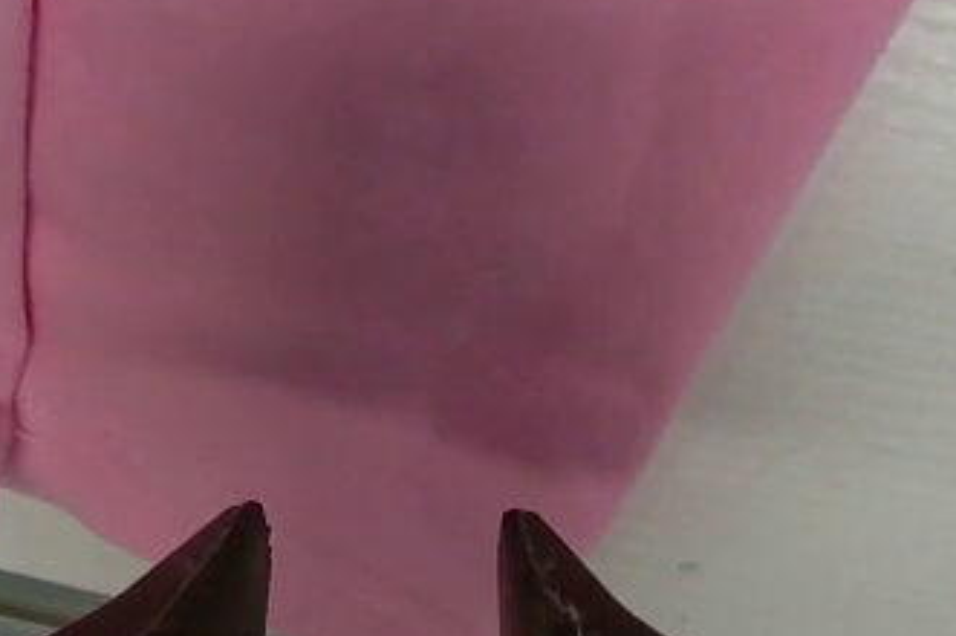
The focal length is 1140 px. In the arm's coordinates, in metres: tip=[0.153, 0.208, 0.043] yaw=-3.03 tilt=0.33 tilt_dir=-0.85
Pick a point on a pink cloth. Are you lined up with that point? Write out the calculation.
Pink cloth: pixel (463, 21)
Where the gripper would land: (426, 409)
Gap right in the picture ≈ 0.004 m
Gap up in the picture ≈ 0.059 m
Picture right, in the arm's axes = (cos(yaw), sin(yaw)) = (cos(-3.03), sin(-3.03)) = (-0.994, -0.111)
Picture up, in the arm's axes = (-sin(yaw), cos(yaw)) = (0.111, -0.994)
Move = gap right * picture right + gap up * picture up = 0.004 * (-0.994, -0.111) + 0.059 * (0.111, -0.994) = (0.003, -0.059) m
New position = tip + move = (0.153, 0.208) + (0.003, -0.059) = (0.156, 0.149) m
Length of the move = sqrt(0.003^2 + (-0.059)^2) = 0.059 m
Lined up (within 0.02 m)? 0.059 >= 0.02, so no
